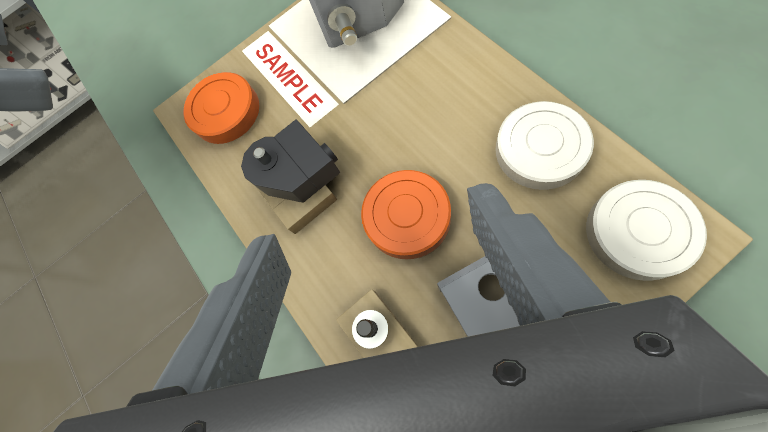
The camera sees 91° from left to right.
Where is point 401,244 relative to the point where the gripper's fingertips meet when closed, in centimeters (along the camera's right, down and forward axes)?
(1.5, 1.2, 9.1)

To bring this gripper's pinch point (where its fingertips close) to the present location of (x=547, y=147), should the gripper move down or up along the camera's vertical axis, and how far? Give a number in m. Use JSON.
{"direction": "up", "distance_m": 0.051}

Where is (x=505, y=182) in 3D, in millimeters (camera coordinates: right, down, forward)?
(84, -23, 262)

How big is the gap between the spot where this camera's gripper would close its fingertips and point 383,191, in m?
0.11

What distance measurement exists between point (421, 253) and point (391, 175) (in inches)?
2.26

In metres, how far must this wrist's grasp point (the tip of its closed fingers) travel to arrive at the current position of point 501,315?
0.11

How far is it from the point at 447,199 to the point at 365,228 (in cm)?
5.7

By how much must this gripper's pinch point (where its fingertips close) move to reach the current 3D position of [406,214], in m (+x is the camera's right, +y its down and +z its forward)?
(0.018, -0.007, 0.097)

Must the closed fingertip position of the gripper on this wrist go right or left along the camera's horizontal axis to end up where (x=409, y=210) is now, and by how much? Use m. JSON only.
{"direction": "right", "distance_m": 0.020}

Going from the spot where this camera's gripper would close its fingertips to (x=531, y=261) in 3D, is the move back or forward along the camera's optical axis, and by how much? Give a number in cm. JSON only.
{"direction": "back", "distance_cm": 5.7}

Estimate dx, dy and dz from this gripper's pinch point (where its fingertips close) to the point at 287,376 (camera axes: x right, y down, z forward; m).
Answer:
(-0.013, 0.022, -0.087)

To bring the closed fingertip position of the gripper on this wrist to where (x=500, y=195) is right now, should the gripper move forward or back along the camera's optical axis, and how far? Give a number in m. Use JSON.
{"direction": "back", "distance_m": 0.020}

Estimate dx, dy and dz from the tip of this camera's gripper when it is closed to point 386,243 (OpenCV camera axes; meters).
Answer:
(0.005, 0.012, 0.093)

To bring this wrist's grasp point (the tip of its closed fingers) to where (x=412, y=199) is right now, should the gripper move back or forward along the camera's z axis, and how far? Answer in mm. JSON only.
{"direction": "forward", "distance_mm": 100}

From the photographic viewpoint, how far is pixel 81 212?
4.264 feet

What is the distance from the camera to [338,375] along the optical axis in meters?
0.06

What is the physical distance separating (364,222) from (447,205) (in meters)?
0.06

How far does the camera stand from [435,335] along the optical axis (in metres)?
0.24

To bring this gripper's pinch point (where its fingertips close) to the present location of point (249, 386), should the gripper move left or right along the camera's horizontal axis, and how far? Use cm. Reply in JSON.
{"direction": "left", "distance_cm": 2.0}

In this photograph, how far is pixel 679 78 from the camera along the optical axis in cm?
27.3
